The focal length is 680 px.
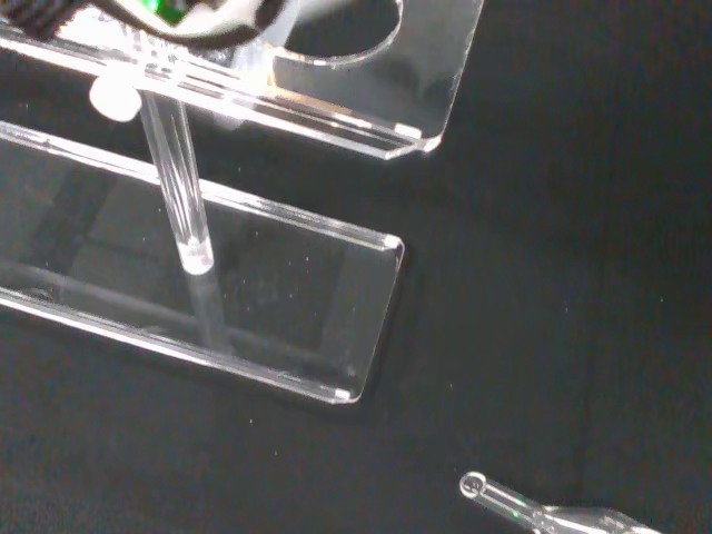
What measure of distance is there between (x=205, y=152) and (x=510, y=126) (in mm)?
183

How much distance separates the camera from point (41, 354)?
0.32 metres

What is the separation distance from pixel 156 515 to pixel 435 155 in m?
0.24

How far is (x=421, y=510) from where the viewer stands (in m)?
0.30

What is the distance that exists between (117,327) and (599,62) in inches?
13.48

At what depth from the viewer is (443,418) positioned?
1.069 feet

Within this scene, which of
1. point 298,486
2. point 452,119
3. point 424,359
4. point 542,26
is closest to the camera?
point 298,486

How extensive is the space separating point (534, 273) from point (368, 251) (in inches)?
3.58

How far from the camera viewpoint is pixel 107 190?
36.4cm

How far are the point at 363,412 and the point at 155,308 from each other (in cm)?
11.4

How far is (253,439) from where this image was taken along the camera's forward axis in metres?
0.31

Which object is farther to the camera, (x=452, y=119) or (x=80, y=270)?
(x=452, y=119)

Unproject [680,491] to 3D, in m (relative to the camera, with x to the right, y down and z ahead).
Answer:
(0.150, 0.105, 0.321)

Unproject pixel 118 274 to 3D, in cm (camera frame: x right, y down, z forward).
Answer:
(-12.1, 0.3, 34.2)

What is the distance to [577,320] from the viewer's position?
35.8 cm

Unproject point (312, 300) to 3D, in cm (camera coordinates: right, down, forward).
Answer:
(-2.4, 1.7, 34.6)

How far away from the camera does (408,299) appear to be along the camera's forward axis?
35.4 cm

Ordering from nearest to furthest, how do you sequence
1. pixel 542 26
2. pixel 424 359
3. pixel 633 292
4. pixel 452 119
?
pixel 424 359 < pixel 633 292 < pixel 452 119 < pixel 542 26

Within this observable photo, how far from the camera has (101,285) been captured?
0.34 m

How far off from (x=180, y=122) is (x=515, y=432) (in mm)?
207

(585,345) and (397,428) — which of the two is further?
(585,345)

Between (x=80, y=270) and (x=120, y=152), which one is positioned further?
(x=120, y=152)

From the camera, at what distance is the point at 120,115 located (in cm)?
20.8
